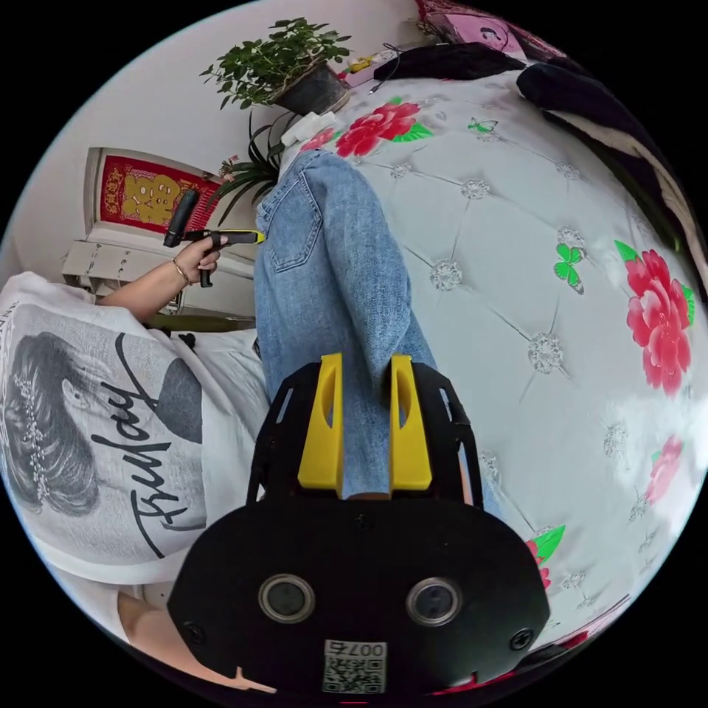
please estimate depth for the surface at (386, 510) around 4.6 centimetres
How far is the surface at (381, 511) from me, looking through this camera? around 4.6 centimetres
What is the depth value of the surface at (383, 525)? around 4.3 centimetres
distance from camera to the surface at (403, 479)? around 6.0 centimetres
Estimate depth: the surface at (403, 526). around 4.2 centimetres
How far from the camera would you say the surface at (397, 529) is? around 4.2 centimetres
From the camera, how far is the surface at (377, 531)? around 4.2 centimetres
